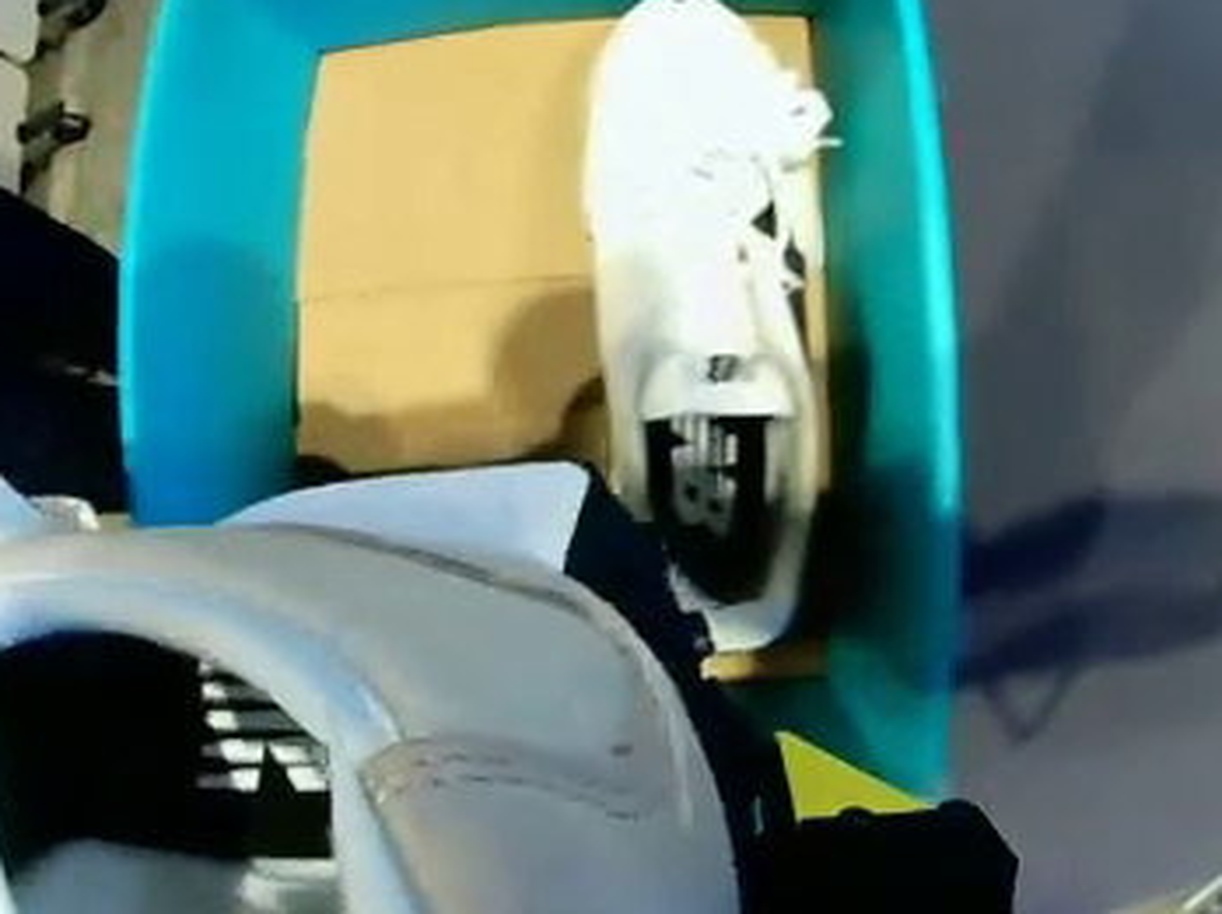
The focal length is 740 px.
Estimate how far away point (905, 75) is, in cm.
22.7
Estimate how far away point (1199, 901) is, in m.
1.335
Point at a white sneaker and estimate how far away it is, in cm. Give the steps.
Position in the image: (705, 131)
Edges: (600, 321), (803, 325)
Span in the image = √((803 - 600)² + (325 - 321)²) = 203 px
Physical span ≈ 7.5 cm
Distance from the camera = focal length · physical span / span in the image = 740 · 7.5 / 203 = 27.3 cm
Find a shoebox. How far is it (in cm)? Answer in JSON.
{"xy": [355, 225], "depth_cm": 34.3}
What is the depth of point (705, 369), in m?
0.252
